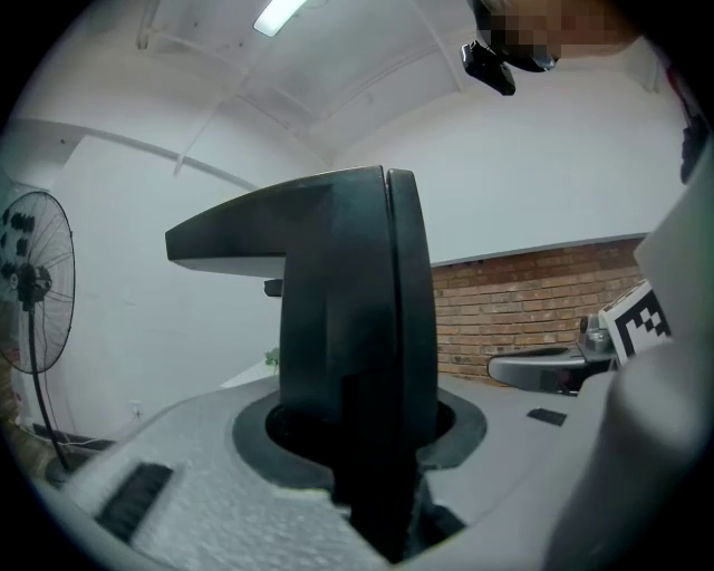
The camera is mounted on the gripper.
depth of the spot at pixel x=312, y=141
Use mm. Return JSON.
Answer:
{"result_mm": 1693}
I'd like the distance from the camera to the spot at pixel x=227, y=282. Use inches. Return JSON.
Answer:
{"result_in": 41}
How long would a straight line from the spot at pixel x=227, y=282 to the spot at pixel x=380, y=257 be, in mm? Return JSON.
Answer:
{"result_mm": 1370}
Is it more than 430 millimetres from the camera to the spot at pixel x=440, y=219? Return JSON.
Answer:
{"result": true}
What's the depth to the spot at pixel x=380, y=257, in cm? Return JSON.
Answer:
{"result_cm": 7}
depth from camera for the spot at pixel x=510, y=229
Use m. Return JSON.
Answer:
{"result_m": 0.68}
